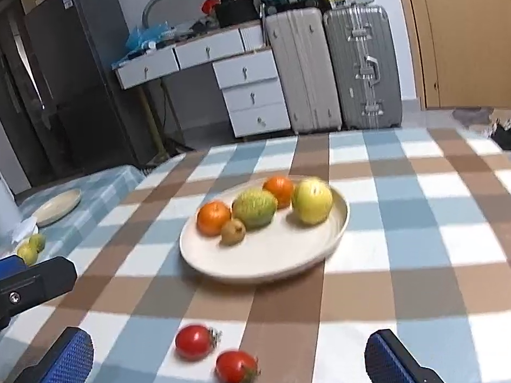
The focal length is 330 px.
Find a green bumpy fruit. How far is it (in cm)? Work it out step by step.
Pixel: (254, 207)
Edge pixels: (239, 194), (271, 220)
Apparent size = √((271 − 239)² + (220 − 194)²) = 41 px
True size ≈ 4.7 cm
Distance = focal length × true size / apparent size = 330 × 4.7 / 41 = 37.8 cm
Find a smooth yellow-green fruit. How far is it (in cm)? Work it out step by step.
Pixel: (314, 197)
Edge pixels: (312, 178), (312, 225)
Apparent size = 225 − 178 = 47 px
True size ≈ 5.3 cm
Distance = focal length × true size / apparent size = 330 × 5.3 / 47 = 37.2 cm
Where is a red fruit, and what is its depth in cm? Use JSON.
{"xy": [196, 341], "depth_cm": 26.0}
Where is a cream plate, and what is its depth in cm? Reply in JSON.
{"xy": [277, 251], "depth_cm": 35.9}
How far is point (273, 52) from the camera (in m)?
1.57
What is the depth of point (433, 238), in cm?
30.5
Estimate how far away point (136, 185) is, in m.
1.12
